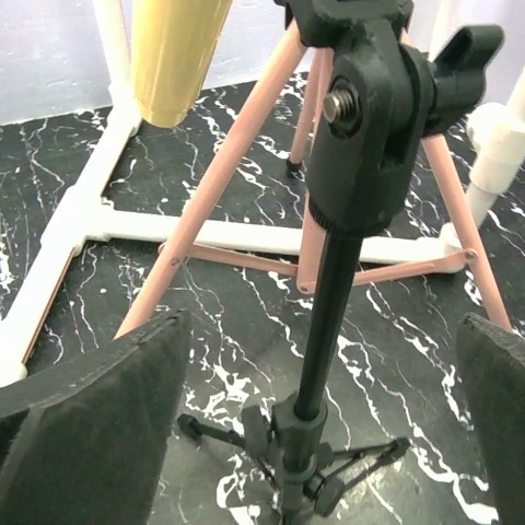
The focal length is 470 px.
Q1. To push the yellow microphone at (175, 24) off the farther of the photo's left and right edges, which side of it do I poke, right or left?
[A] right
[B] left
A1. [B] left

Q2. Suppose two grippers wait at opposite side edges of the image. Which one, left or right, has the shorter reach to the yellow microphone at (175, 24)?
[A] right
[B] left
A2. [B] left

